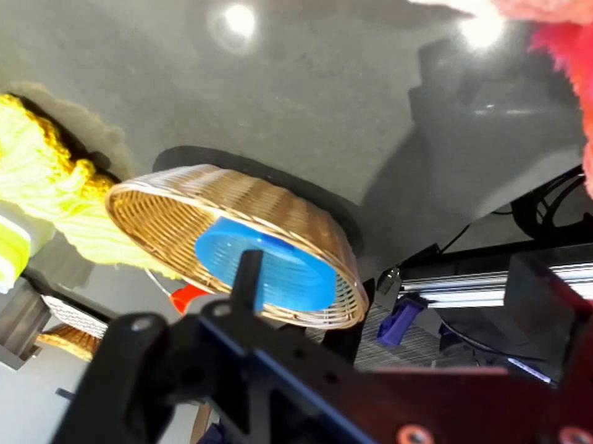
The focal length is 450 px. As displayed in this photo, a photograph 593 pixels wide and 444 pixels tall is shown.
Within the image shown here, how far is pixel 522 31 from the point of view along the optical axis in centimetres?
19.3

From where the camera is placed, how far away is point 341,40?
0.756 ft

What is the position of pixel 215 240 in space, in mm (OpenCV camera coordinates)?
(-62, 15, 352)

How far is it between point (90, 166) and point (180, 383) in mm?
355

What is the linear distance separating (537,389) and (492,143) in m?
0.18

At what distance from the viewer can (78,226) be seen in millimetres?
528

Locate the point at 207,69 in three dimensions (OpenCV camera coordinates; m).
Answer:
(-0.056, -0.096, 0.284)

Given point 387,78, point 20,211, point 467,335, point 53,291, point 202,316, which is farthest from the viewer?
point 53,291

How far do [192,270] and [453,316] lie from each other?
1.169ft

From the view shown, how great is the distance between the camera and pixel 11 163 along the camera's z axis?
421mm

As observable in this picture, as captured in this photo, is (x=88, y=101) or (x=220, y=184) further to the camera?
(x=88, y=101)

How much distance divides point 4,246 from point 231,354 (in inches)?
28.88

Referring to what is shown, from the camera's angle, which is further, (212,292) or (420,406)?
(212,292)

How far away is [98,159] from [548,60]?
1.269 ft

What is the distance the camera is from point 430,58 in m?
0.22

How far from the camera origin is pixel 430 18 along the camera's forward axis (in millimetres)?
204

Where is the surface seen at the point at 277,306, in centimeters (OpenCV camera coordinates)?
(-1.7, 7.8, 41.3)

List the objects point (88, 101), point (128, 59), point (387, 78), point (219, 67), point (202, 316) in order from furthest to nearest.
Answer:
point (88, 101) → point (128, 59) → point (219, 67) → point (387, 78) → point (202, 316)

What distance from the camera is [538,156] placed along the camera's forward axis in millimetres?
240

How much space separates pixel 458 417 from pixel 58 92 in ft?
1.29

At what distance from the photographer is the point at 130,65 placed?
0.31m

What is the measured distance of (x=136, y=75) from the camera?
1.039 feet

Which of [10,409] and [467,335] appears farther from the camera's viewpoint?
[10,409]
